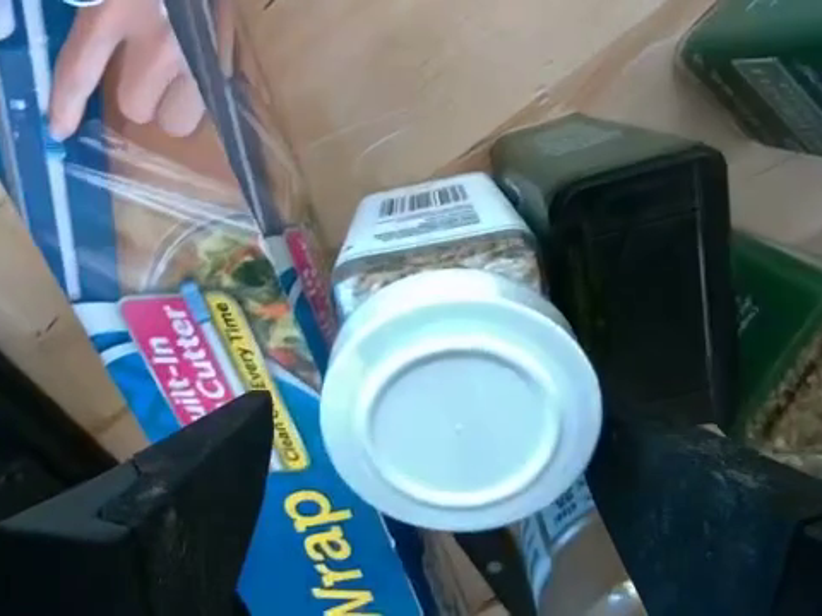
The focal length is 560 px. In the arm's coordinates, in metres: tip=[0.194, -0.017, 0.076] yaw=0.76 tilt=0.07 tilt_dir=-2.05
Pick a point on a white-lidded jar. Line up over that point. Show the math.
White-lidded jar: pixel (456, 402)
Going straight down, the gripper lands at: (416, 409)
Error right in the picture ≈ 0.005 m
Error up in the picture ≈ 0.013 m
Picture right, in the arm's axes = (cos(yaw), sin(yaw)) = (cos(0.76), sin(0.76)) = (0.725, 0.689)
Picture up, in the arm's axes = (-sin(yaw), cos(yaw)) = (-0.689, 0.725)
Move = error right × picture right + error up × picture up = 0.005 × (0.725, 0.689) + 0.013 × (-0.689, 0.725) = (-0.005, 0.013) m
Goal = tip + move = (0.194, -0.017) + (-0.005, 0.013) = (0.189, -0.004) m
Distance to move = √((-0.005)² + 0.013²) = 0.014 m
Lined up before the move (within 0.02 m)? 0.014 < 0.02, so yes
